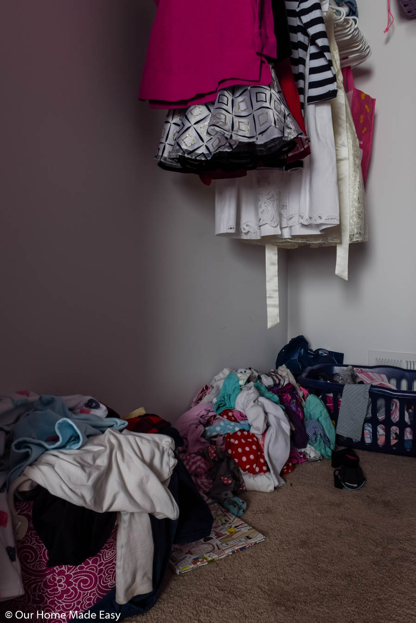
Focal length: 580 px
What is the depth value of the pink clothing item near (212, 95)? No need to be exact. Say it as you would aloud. Five feet
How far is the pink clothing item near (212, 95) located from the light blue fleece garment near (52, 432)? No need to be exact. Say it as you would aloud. Three feet
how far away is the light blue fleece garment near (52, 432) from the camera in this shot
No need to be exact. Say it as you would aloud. Four feet
